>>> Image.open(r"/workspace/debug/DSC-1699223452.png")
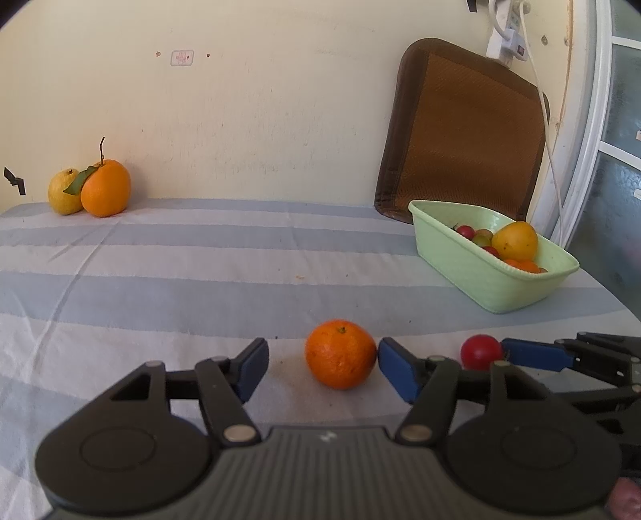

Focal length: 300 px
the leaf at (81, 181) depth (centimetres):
28.0
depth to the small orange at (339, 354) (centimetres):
14.7
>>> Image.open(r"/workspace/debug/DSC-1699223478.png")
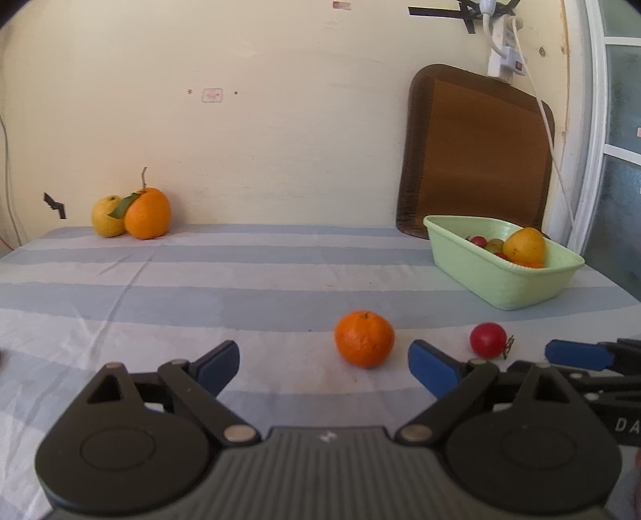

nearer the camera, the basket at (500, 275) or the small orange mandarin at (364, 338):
small orange mandarin
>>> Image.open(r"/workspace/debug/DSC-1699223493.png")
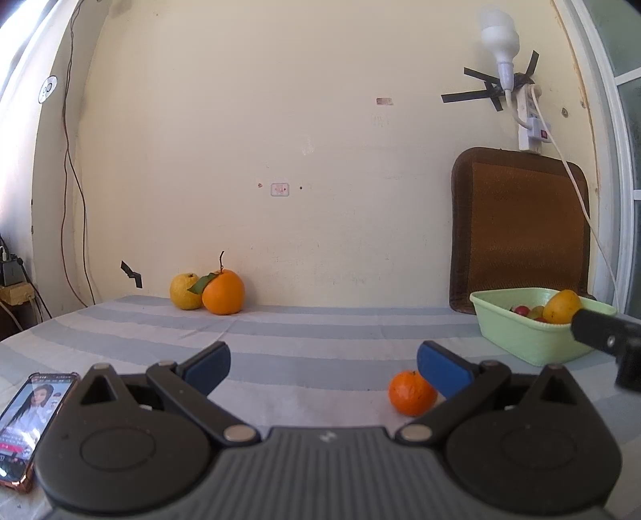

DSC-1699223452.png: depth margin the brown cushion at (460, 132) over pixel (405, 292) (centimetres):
17.5
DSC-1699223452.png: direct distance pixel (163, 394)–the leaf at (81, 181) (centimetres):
38.4
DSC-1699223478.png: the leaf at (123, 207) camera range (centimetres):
36.1
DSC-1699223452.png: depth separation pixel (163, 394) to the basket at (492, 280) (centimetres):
15.1
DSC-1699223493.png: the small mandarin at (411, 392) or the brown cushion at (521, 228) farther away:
brown cushion
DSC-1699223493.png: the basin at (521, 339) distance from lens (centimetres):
27.0
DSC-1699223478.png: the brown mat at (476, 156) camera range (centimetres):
47.2
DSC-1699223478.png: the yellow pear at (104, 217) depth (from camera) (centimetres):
36.1
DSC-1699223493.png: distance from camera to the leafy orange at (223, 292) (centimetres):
48.2
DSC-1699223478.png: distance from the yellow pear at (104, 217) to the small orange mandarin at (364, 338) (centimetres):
43.0
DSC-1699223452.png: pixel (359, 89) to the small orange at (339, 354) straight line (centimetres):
40.2
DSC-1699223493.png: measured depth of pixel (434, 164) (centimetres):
51.1
